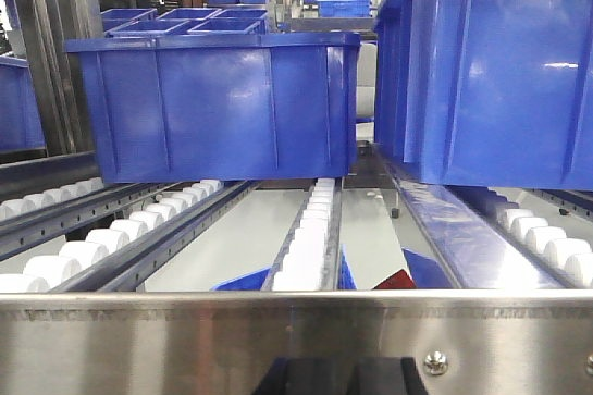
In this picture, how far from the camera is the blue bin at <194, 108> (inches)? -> approx. 26.0 in
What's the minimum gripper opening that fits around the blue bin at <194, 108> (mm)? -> approx. 170 mm
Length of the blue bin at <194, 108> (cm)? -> approx. 32.4 cm
